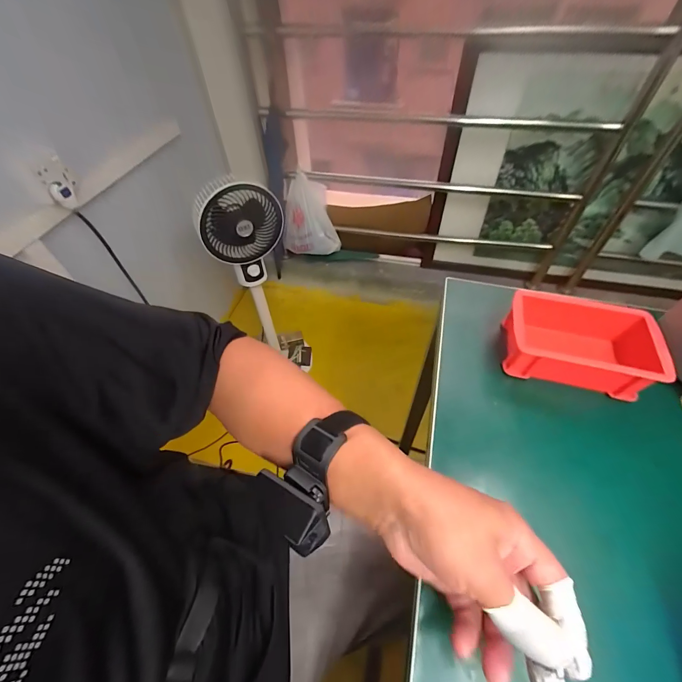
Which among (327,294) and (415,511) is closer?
(415,511)

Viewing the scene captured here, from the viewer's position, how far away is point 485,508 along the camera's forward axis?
20.7 cm

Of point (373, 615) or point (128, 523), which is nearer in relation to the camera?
point (128, 523)

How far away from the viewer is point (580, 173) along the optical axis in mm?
1085

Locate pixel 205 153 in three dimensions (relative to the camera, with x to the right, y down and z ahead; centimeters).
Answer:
(-55.8, -77.3, 133.1)

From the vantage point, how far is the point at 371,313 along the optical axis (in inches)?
65.04

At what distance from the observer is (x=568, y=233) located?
1171mm

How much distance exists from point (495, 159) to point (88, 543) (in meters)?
1.33

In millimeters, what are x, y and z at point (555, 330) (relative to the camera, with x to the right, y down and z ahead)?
(278, -13, 418)

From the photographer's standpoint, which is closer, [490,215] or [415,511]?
[415,511]

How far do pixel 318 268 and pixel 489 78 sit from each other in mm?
934

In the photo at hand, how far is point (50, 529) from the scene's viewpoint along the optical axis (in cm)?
18.1

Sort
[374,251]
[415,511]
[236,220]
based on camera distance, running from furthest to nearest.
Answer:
1. [374,251]
2. [236,220]
3. [415,511]

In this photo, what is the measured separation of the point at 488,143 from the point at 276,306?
1.22 m

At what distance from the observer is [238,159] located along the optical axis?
137.5 centimetres

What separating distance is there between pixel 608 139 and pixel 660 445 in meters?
1.07

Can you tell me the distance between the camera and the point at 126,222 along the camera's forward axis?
1.13 meters

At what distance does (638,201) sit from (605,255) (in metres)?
0.21

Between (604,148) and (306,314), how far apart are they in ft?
4.40

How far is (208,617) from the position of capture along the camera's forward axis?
312 millimetres

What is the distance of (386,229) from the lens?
1.37m

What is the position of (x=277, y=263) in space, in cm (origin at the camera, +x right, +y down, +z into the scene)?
(-31.5, -38.4, 160.9)

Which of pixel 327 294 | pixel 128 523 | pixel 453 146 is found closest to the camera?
pixel 128 523
